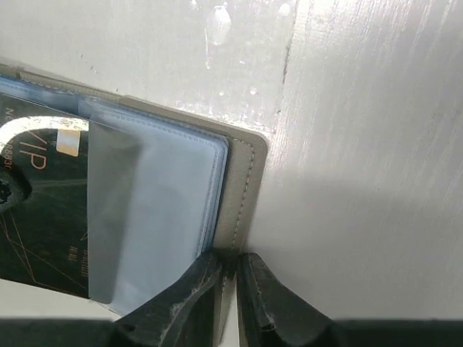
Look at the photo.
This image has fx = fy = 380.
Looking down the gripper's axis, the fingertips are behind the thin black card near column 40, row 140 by 1.2 inches.
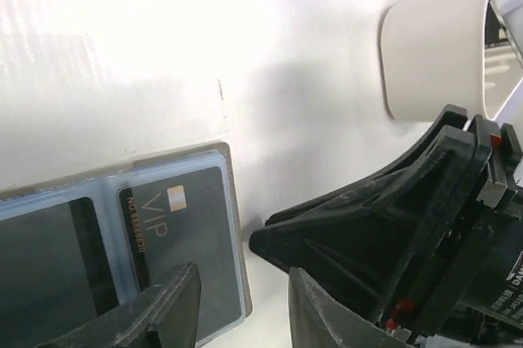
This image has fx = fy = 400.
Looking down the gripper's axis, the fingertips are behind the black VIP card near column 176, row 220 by 1.4 inches.
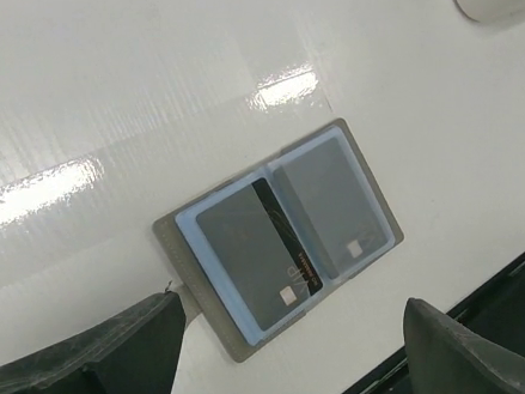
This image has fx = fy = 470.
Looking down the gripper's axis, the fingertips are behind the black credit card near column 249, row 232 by 4.5 inches.
